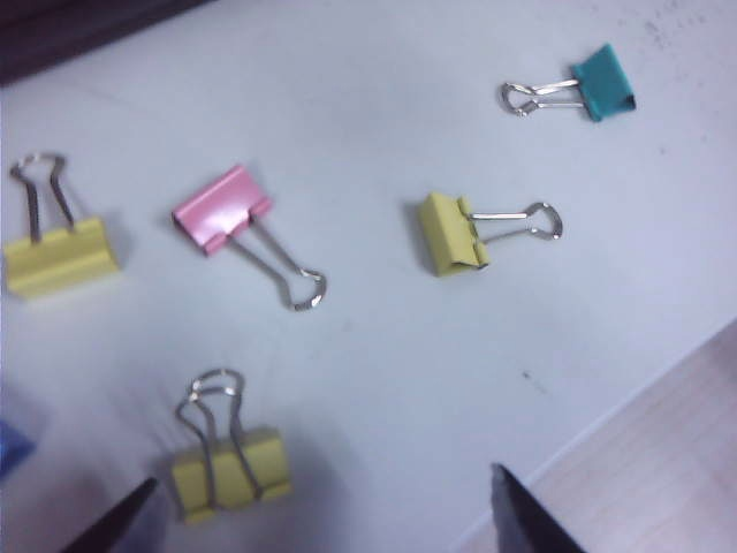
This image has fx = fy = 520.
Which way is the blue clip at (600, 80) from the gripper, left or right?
right
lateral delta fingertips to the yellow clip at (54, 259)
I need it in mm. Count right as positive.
-76
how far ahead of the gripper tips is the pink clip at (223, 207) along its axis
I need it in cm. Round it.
8
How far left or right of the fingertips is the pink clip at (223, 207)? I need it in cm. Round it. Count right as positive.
-4
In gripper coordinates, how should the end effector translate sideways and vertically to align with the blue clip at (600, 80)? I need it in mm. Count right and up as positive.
(90, 49)
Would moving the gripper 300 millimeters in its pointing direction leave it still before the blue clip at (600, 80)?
No
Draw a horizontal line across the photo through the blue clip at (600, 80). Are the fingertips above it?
No
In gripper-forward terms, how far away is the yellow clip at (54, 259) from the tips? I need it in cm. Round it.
6
